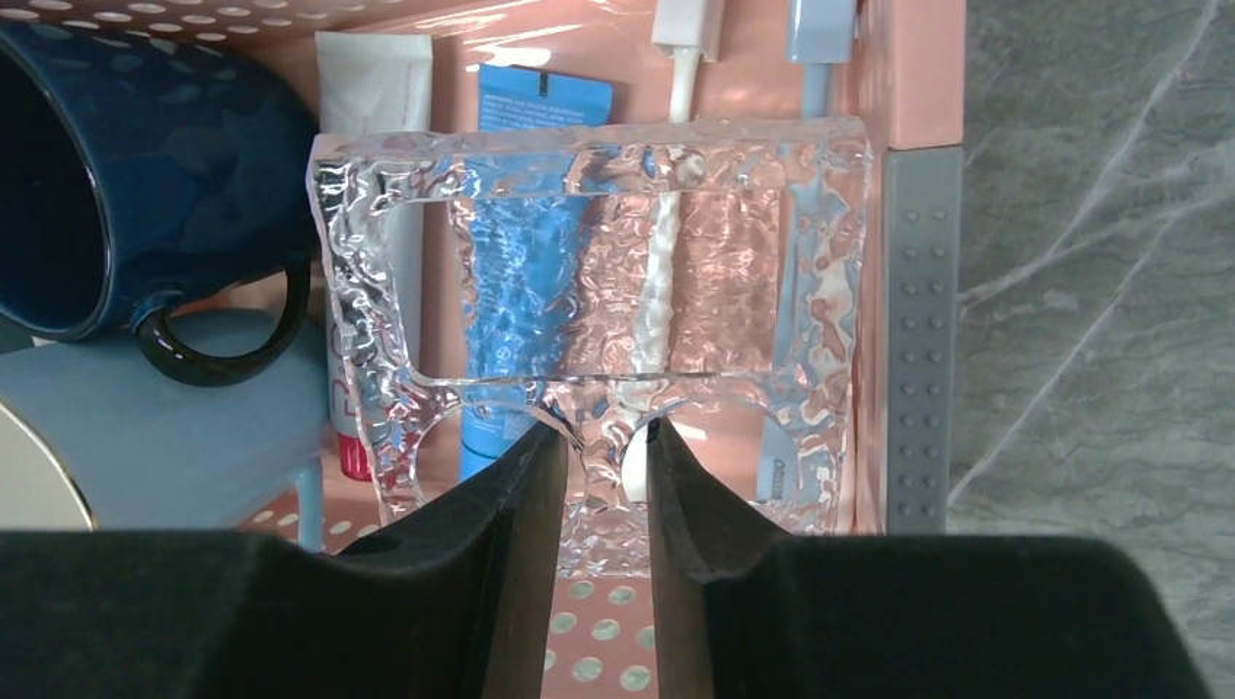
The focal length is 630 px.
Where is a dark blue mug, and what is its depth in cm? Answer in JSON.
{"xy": [89, 162], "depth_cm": 15.7}
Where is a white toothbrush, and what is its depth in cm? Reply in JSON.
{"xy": [685, 35], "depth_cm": 16.3}
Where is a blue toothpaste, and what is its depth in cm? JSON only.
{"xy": [541, 109], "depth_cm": 19.7}
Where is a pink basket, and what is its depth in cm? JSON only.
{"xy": [925, 74], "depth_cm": 10.1}
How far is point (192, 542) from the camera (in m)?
0.033
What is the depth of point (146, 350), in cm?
18.3
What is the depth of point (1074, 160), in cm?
16.7
